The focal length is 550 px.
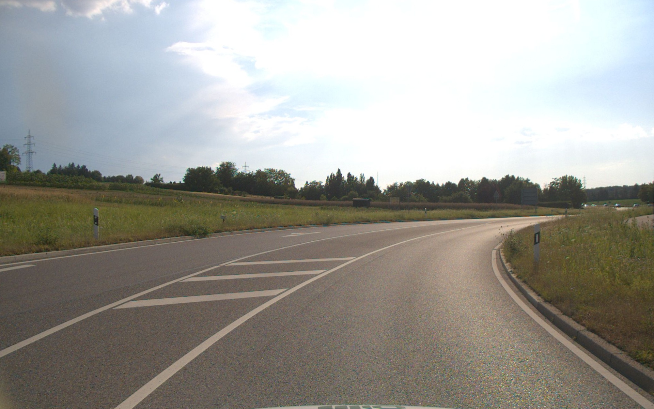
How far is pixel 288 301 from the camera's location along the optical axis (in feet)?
28.1

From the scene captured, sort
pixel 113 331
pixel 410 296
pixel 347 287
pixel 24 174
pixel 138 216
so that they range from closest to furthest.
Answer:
pixel 113 331 < pixel 410 296 < pixel 347 287 < pixel 138 216 < pixel 24 174

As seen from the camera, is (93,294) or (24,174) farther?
(24,174)

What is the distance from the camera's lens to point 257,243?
19.5 m

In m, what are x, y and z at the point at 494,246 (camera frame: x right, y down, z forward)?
(6.02, 1.62, 20.49)

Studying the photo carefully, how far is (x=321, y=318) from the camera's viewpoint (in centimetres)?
736

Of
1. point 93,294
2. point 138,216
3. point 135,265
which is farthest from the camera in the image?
point 138,216

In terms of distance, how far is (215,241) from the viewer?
19.9 metres

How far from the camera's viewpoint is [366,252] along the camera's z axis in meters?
17.3

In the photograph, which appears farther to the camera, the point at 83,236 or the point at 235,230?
the point at 235,230

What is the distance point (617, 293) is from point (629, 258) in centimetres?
365

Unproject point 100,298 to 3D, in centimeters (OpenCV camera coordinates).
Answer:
(-354, 142, 840)

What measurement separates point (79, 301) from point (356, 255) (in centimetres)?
933

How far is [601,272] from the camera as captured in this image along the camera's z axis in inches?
389

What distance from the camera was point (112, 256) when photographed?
14.2 metres

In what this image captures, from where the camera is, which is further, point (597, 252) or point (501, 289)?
point (597, 252)

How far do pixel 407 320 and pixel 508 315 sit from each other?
5.39 feet

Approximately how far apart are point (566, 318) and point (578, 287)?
119 cm

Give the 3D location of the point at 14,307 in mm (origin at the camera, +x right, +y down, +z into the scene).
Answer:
(-4310, 1374, 7454)

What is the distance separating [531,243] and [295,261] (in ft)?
23.4

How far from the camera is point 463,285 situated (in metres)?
10.9

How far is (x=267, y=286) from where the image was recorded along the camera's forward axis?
9955 mm

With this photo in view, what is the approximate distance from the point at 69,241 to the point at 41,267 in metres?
3.50
